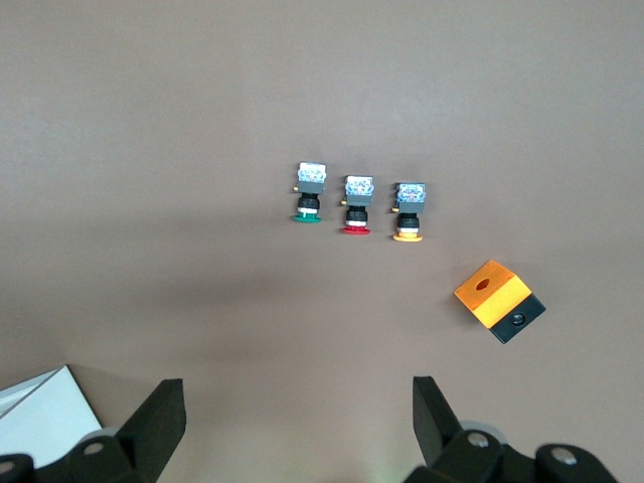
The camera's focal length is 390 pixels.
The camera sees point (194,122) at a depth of 50.9 cm.
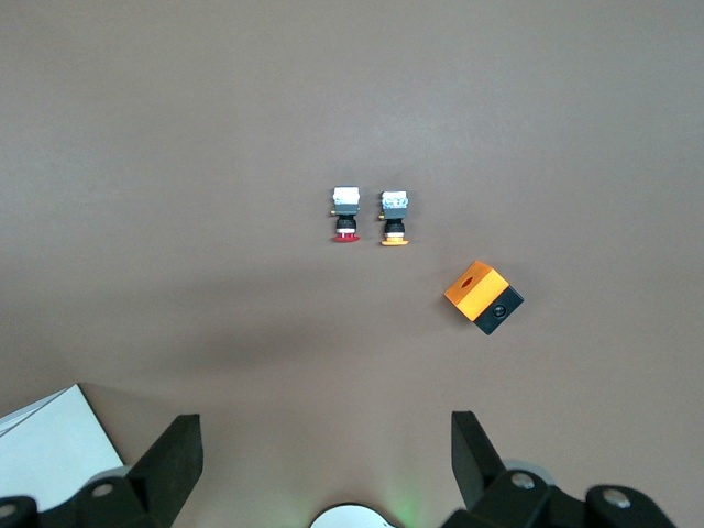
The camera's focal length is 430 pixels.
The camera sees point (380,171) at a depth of 61.8 cm.
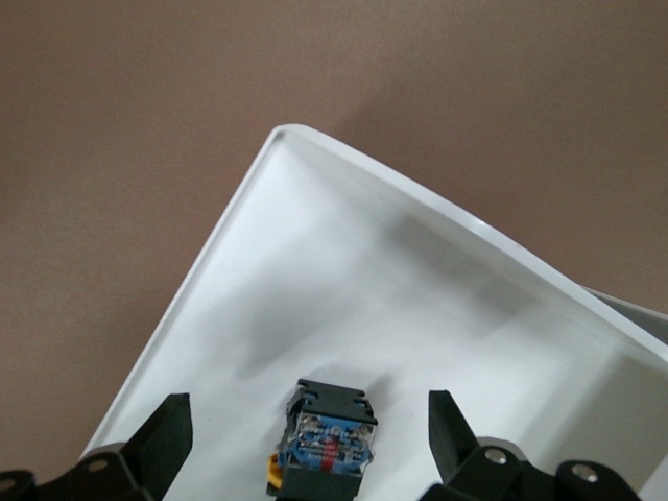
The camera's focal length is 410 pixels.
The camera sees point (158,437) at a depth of 12.2 cm.
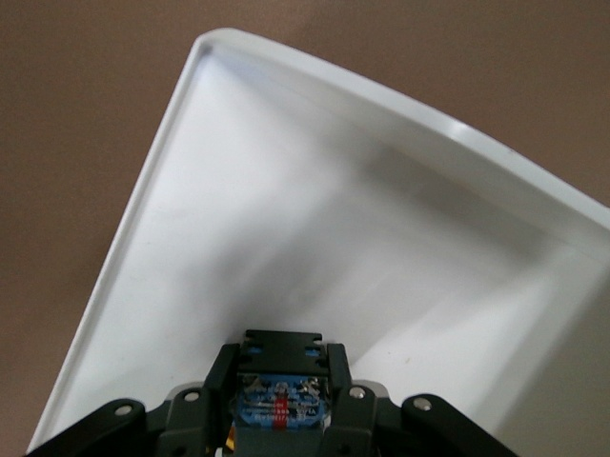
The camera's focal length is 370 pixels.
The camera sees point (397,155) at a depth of 14.7 cm.
